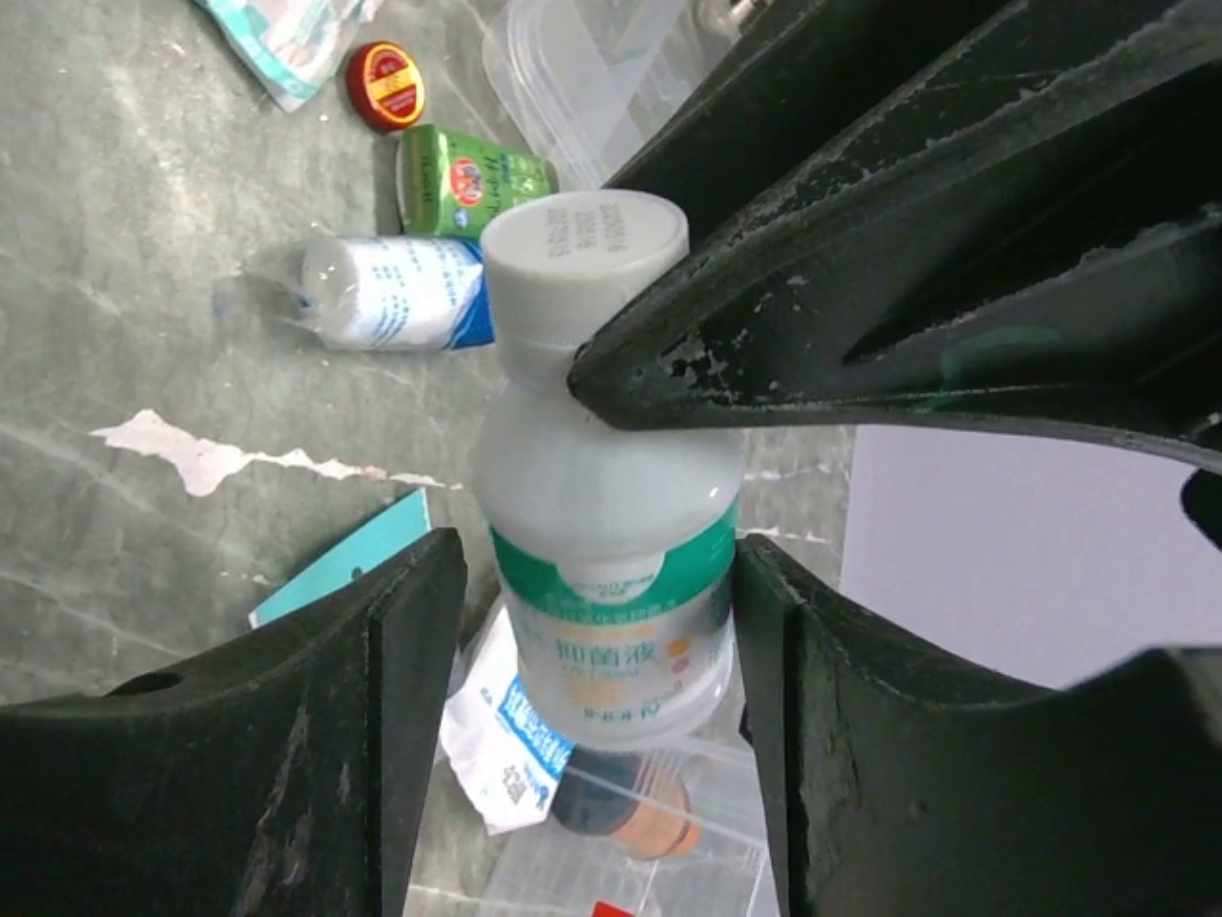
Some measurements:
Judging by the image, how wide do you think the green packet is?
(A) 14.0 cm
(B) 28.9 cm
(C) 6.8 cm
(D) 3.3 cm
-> D
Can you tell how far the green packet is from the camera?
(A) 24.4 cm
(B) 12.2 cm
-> A
